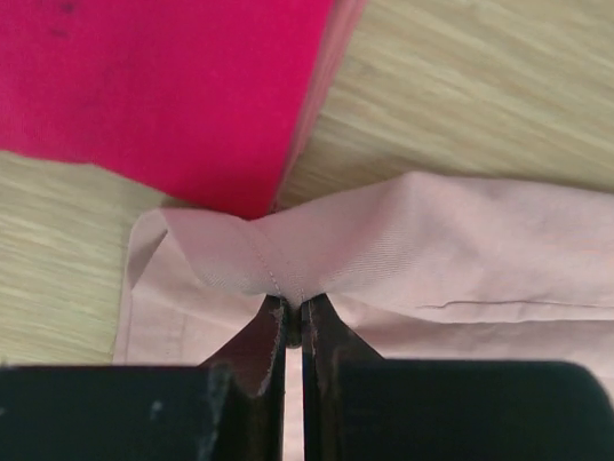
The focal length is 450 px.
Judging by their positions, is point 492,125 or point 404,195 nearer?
point 404,195

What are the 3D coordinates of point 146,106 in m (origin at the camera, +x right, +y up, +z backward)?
(-0.057, 0.044, -0.160)

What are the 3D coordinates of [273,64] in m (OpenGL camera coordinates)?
(-0.012, 0.059, -0.160)

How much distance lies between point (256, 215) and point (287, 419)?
117 millimetres

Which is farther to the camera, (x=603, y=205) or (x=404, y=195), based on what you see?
(x=603, y=205)

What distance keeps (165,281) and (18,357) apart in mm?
88

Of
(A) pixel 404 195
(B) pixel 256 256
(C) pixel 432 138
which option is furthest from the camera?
(C) pixel 432 138

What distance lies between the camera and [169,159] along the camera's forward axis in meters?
0.17

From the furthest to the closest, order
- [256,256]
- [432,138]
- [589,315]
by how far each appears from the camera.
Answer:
[589,315], [432,138], [256,256]

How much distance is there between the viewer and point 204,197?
0.18 meters

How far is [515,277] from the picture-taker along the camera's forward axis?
22.0cm

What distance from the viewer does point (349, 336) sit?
0.319 feet

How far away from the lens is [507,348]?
0.24m

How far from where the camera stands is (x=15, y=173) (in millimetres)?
193

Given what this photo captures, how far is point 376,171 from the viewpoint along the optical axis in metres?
0.21

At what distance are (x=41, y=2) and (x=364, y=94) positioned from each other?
125 mm

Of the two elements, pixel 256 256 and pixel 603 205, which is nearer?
pixel 256 256

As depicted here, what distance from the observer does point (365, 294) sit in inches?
7.47

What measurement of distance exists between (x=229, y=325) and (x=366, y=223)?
8.1 cm

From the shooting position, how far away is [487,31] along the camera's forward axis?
0.647 feet

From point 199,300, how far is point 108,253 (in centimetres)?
4.8

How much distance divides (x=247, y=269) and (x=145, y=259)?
6.0 centimetres

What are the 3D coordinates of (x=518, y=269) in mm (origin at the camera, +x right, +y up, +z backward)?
(103, -19, -218)
